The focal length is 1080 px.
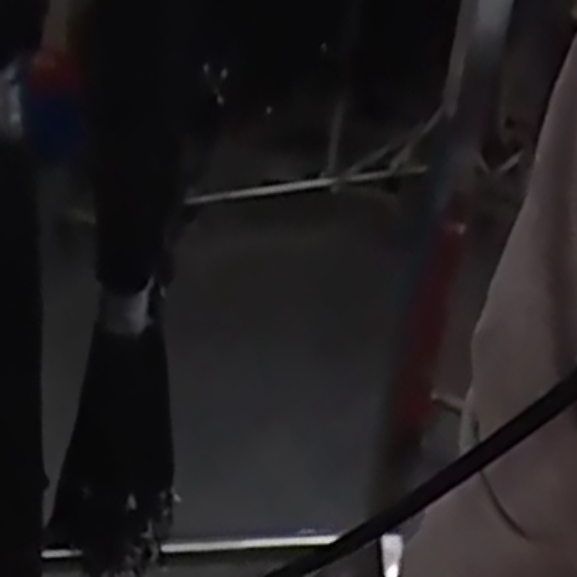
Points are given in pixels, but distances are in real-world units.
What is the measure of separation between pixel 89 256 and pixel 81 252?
0.037ft

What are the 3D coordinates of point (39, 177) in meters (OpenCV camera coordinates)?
(-0.255, -0.114, 1.105)

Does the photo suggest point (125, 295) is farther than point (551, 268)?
Yes

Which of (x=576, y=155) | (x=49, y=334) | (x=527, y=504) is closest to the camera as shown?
(x=576, y=155)

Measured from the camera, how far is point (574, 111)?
271 mm

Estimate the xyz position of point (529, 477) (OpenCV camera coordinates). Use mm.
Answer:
(64, 51, 294)

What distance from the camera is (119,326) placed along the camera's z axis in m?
1.150

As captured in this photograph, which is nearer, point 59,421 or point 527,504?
point 527,504

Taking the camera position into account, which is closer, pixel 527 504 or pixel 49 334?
pixel 527 504

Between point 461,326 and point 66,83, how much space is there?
56.1 cm

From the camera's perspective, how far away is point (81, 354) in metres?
1.165

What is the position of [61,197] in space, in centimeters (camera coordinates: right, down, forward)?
(-23.4, -9.4, 111.5)

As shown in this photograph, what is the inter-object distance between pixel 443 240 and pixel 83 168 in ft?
1.532

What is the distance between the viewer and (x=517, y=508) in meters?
0.300

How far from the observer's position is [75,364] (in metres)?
1.167

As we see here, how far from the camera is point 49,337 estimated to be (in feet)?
3.698

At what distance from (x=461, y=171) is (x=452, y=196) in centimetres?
3.2

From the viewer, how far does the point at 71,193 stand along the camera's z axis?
1102 mm

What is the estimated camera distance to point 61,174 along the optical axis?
109.5 centimetres

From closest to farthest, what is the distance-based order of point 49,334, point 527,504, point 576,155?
point 576,155
point 527,504
point 49,334

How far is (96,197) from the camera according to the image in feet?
3.654

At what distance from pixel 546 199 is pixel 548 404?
0.050m

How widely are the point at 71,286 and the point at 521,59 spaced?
574 mm
